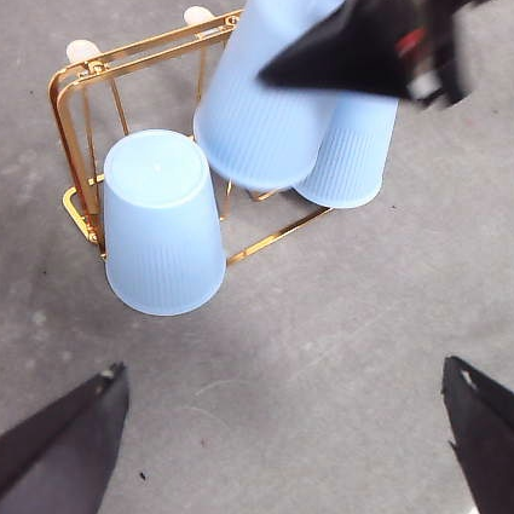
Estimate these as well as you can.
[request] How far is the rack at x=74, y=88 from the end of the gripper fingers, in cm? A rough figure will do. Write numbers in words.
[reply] twenty-four centimetres
